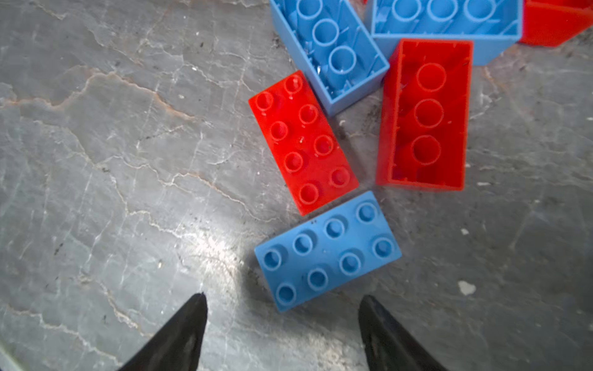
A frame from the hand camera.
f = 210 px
Q1. Would a robot be mistaken if it reported that the blue lego at (486,22) appears right of the studs-up red brick at (320,178) in the camera image?
a: yes
b: no
A1. b: no

Q2. If I stand where the camera is, which way do I move my hand to go from the blue lego at (486,22) to the studs-up red brick at (320,178), left or right?
a: right
b: left
A2. b: left

Q3. If this image loads line by line from the bottom up, which of the studs-up blue brick at (342,244) or the studs-up red brick at (320,178) appears on screen first?
a: the studs-up red brick
b: the studs-up blue brick
A3. b: the studs-up blue brick

Q4. Compared with the studs-up blue brick at (342,244), does the studs-up red brick at (320,178) have more room between it and the photo's top edge?
a: yes
b: no
A4. b: no

